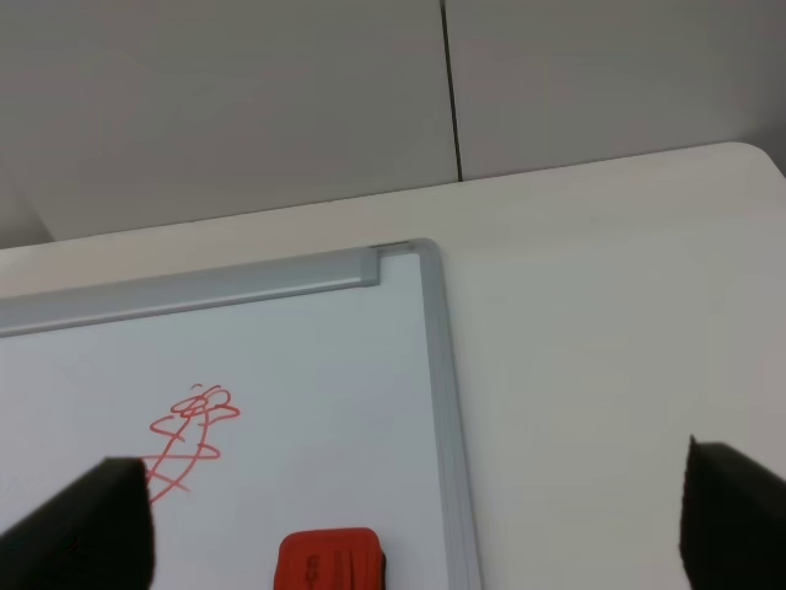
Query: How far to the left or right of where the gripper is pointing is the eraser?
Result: 2.9cm left
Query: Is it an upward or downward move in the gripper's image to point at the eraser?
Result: down
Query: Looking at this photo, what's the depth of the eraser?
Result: 40.2cm
